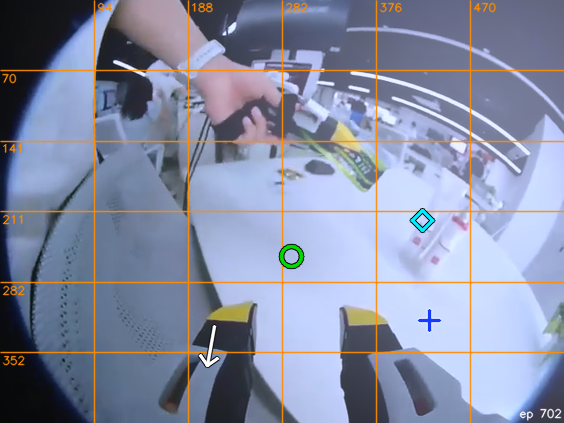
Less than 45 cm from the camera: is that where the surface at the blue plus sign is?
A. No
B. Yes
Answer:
B
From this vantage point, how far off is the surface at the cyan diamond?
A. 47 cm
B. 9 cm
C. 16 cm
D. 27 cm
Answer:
D
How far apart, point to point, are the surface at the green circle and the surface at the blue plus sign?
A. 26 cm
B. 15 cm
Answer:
A
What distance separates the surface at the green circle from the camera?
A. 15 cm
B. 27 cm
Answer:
B
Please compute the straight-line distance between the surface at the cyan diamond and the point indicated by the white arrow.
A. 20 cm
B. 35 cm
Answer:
B
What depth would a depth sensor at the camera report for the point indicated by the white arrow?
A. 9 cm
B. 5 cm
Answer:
B
